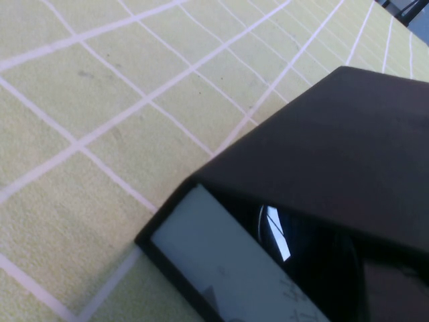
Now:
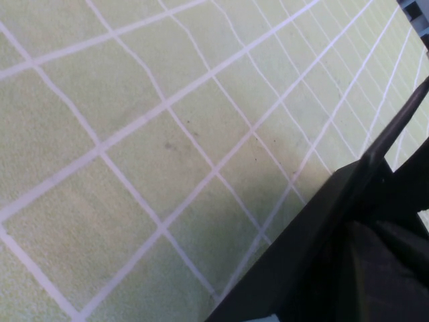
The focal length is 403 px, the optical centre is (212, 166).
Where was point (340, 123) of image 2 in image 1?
[303, 69]
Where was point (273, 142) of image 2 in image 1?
[221, 80]
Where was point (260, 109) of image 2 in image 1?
[200, 51]
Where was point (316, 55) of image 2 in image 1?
[263, 13]
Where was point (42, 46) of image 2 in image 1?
out of view
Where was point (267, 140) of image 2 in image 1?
[213, 77]
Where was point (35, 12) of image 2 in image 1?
out of view
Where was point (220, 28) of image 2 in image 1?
out of view
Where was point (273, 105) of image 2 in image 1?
[216, 49]
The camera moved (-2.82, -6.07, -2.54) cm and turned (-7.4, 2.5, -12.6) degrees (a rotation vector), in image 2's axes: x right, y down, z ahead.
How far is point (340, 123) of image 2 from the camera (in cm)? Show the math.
Same point in image 1: (303, 69)
Lens distortion: small
Corrected for the turn = (303, 69) rotated by (7.4, -2.5, 12.6) degrees = (313, 35)
Shift in y = 35 - 123 = -88 px
Pixels from centre = 35 - 166 = -131 px
Depth = (focal length * move down - pixels from centre * move ahead) / shift = (403 * (-6.07) - (-131) * (-2.54)) / (-88) = (-2446.21 - 332.74) / (-88) = -2778.95 / (-88) = 31.6 cm
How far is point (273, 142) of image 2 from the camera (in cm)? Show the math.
Same point in image 1: (221, 80)
Lens distortion: small
Corrected for the turn = (221, 80) rotated by (7.4, -2.5, 12.6) degrees = (229, 27)
Shift in y = 27 - 142 = -115 px
Pixels from centre = 27 - 166 = -139 px
Depth = (focal length * move down - pixels from centre * move ahead) / shift = (403 * (-6.07) - (-139) * (-2.54)) / (-115) = (-2446.21 - 353.06) / (-115) = -2799.27 / (-115) = 24.3 cm
